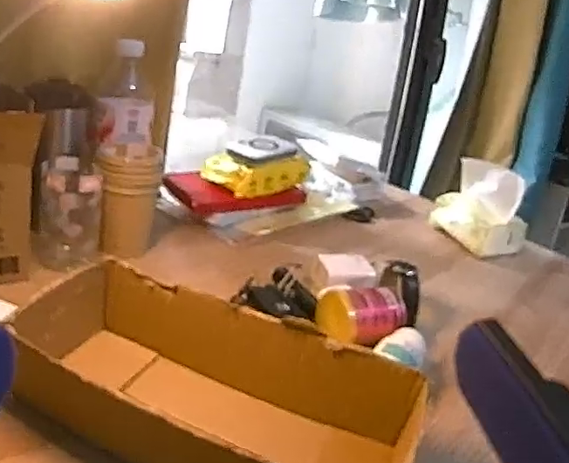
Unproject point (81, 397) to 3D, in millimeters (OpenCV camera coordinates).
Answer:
(-115, 99, 286)

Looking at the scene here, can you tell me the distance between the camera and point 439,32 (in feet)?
4.304

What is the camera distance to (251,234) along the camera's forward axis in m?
0.679

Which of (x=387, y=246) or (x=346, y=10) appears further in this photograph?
(x=346, y=10)

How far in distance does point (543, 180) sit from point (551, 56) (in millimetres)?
314

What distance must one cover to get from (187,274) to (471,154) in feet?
3.446

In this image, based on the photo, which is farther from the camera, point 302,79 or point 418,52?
point 302,79

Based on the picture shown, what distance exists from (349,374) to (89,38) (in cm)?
47.4

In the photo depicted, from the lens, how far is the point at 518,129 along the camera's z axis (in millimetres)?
1277

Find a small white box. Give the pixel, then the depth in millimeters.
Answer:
(345, 270), 572 millimeters

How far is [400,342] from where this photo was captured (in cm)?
42.5

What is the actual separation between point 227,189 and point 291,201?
3.75 inches

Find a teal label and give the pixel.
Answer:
[403,348]

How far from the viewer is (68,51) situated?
0.567 metres

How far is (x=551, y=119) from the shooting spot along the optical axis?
3.983ft

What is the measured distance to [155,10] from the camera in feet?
1.905

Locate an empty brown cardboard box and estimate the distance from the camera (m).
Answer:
(236,397), 0.391 m

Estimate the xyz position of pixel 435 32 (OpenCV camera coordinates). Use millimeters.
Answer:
(411, -513, 1309)

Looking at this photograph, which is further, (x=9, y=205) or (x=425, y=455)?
(x=9, y=205)

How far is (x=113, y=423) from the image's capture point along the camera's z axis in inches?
11.15
